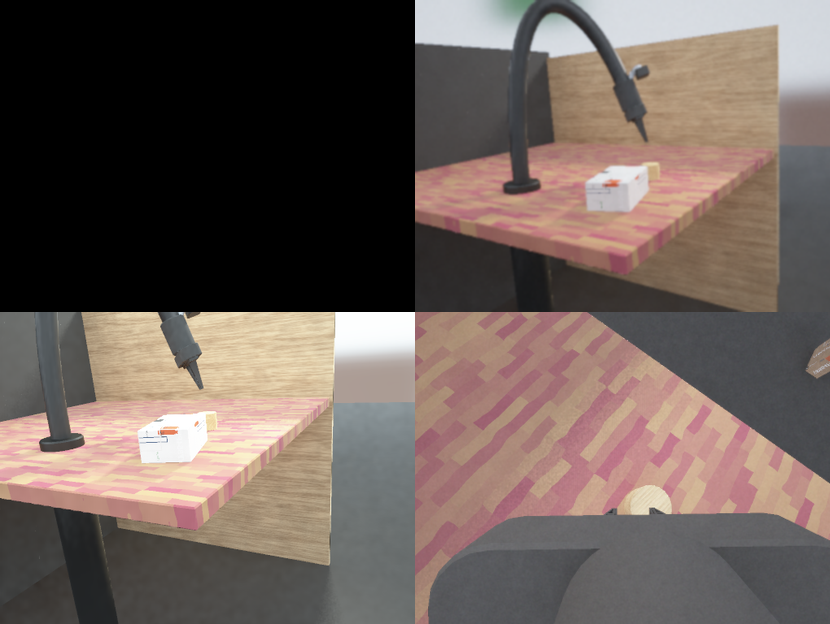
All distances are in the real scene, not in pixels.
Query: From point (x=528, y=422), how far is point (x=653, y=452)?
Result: 161 millimetres
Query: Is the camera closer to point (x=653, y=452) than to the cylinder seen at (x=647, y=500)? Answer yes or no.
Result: No
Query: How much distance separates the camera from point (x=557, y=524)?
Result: 81 millimetres
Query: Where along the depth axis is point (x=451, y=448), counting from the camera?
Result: 228 millimetres
